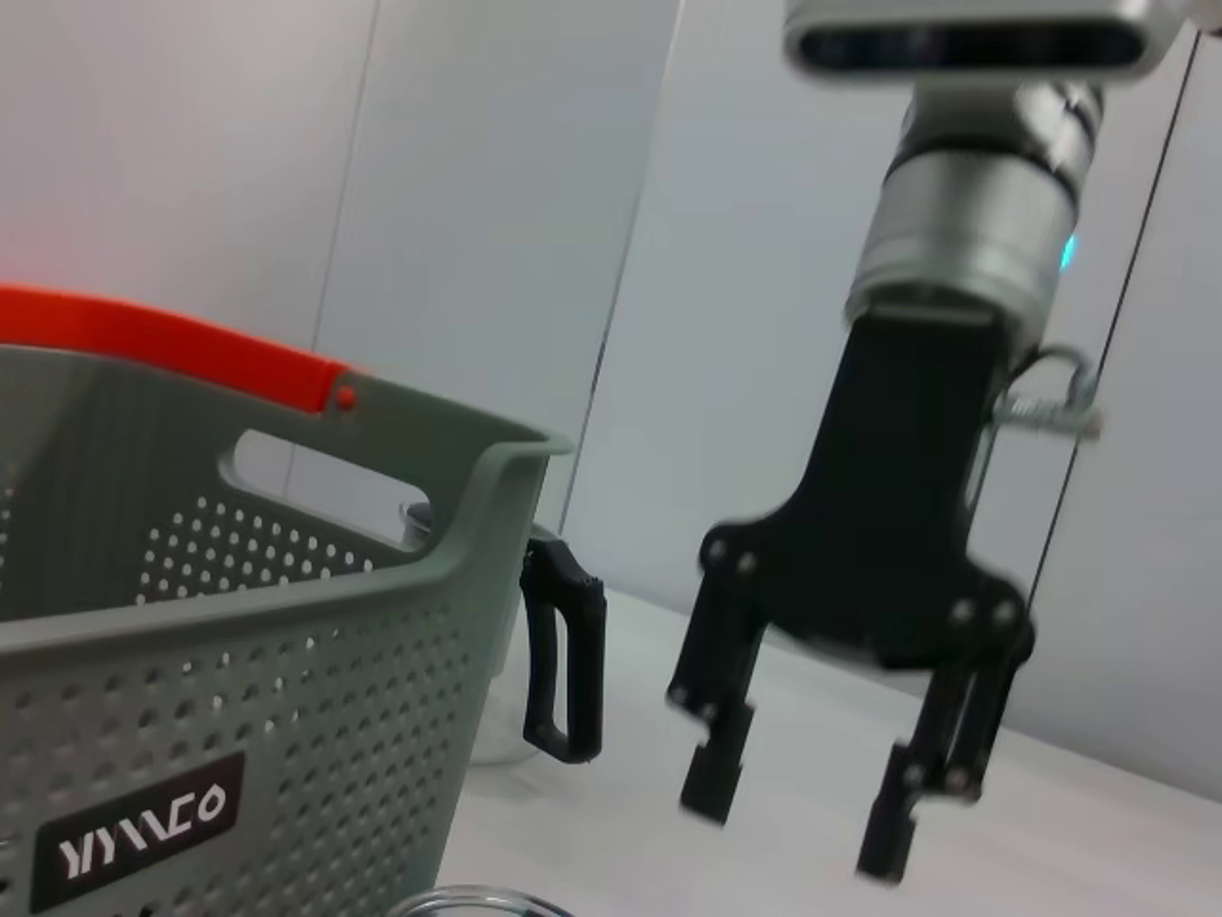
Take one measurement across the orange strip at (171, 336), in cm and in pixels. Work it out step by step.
True size ~ 2.5 cm
Edges: (164, 369), (176, 313)
Size in pixels = sqrt((176 - 164)**2 + (369 - 313)**2) = 57 px
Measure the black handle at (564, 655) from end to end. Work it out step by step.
True size ~ 10.7 cm
Edges: (564, 543), (564, 761)
Size in pixels = 761 - 543 = 218 px
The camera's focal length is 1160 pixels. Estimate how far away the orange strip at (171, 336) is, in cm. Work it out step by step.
Distance from the camera = focal length * true size / size in pixels = 1160 * 2.5 / 57 = 50.9 cm
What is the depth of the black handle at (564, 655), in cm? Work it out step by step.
Distance from the camera = focal length * true size / size in pixels = 1160 * 10.7 / 218 = 56.9 cm
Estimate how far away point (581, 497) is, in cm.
102.7
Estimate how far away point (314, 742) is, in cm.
32.3
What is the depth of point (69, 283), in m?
0.51
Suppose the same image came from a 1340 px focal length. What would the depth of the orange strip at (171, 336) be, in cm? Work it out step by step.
Distance from the camera = focal length * true size / size in pixels = 1340 * 2.5 / 57 = 58.8 cm
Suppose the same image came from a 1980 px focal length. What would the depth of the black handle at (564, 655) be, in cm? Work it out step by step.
Distance from the camera = focal length * true size / size in pixels = 1980 * 10.7 / 218 = 97.2 cm
